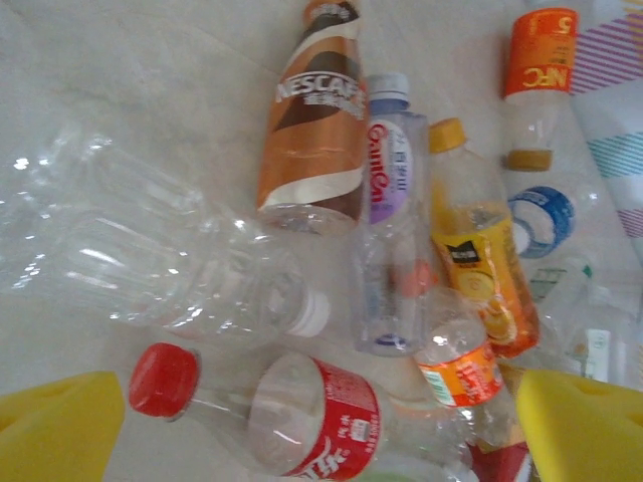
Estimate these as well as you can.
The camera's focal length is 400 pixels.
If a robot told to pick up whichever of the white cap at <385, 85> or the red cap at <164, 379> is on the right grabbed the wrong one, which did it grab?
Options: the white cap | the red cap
the red cap
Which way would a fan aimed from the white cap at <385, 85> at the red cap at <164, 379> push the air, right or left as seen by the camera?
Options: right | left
left
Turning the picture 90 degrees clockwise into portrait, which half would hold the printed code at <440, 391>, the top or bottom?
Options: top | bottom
bottom
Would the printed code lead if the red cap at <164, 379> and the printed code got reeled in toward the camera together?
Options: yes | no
no
